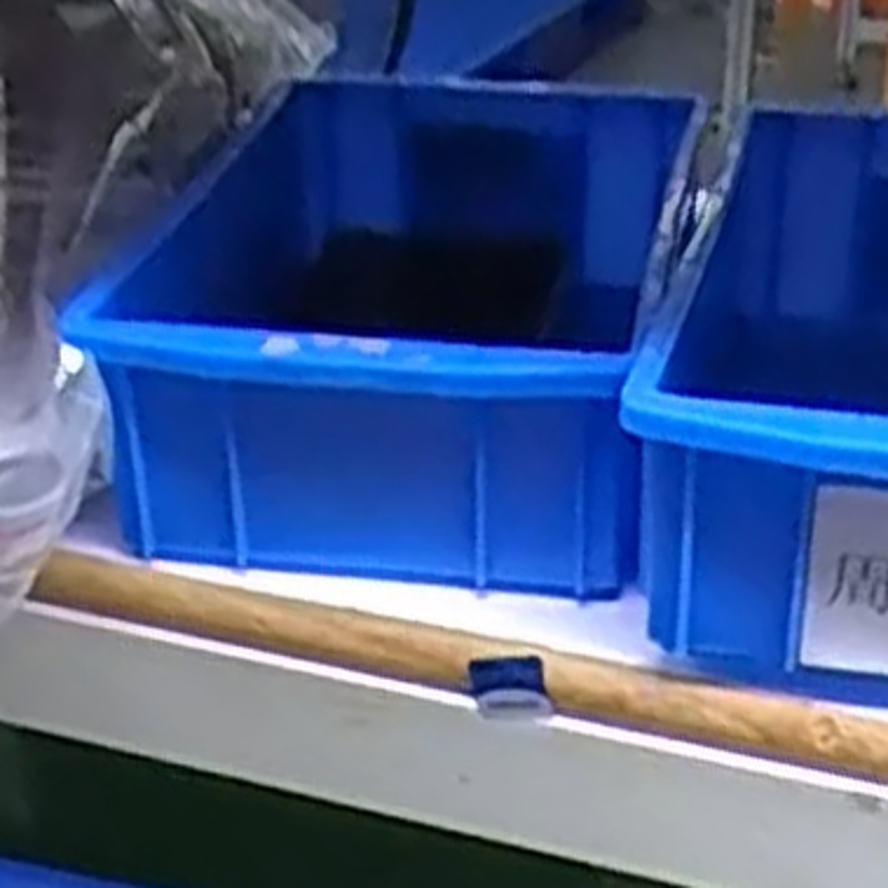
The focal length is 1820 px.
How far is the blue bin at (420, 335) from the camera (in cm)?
48.3
